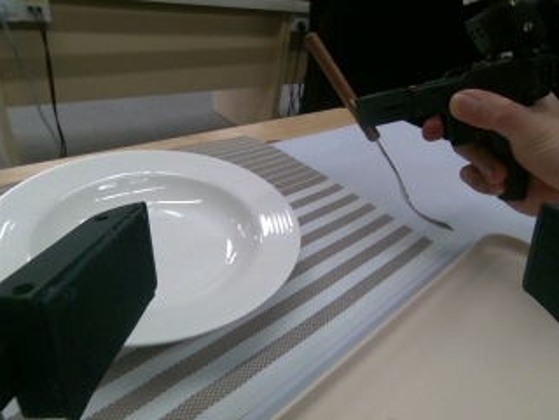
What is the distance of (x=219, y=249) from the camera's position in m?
0.30

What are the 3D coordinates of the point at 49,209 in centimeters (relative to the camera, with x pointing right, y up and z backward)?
(-16.7, 0.1, -28.3)

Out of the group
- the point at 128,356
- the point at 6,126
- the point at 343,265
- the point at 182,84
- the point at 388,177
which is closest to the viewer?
the point at 128,356

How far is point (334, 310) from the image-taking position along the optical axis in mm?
275

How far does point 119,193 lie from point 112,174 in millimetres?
19

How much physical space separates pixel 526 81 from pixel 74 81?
1.48 meters

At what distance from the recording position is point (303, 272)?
11.96 inches

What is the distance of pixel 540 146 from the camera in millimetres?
255

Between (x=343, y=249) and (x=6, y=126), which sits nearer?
(x=343, y=249)

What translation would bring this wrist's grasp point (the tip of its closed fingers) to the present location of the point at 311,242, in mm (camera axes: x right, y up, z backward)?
(14, -27, -226)

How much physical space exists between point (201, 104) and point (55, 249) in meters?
2.67

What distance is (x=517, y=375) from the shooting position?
0.801 ft

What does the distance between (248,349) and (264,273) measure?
4.8 centimetres

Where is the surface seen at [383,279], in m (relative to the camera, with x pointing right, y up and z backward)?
(0.086, -0.057, -0.310)

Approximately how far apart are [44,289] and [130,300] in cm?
2.5

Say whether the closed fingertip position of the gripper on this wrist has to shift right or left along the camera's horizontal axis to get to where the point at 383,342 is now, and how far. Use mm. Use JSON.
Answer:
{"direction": "right", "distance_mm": 54}

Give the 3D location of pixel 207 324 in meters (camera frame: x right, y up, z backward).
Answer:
(-0.039, -0.062, -0.209)

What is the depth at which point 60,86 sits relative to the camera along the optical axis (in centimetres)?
135.0

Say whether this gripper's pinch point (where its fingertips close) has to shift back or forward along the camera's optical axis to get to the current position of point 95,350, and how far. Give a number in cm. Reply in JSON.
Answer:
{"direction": "back", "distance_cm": 4.1}

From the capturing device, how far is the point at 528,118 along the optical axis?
249mm

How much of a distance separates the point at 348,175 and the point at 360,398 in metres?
0.28

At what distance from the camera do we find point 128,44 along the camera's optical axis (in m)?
1.44

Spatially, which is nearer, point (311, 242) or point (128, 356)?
point (128, 356)

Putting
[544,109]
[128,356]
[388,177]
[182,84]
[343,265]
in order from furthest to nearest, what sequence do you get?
[182,84] → [388,177] → [343,265] → [544,109] → [128,356]

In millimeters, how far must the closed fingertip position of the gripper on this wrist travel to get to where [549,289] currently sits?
57

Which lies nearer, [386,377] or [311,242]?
[386,377]

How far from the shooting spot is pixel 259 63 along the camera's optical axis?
6.188 ft
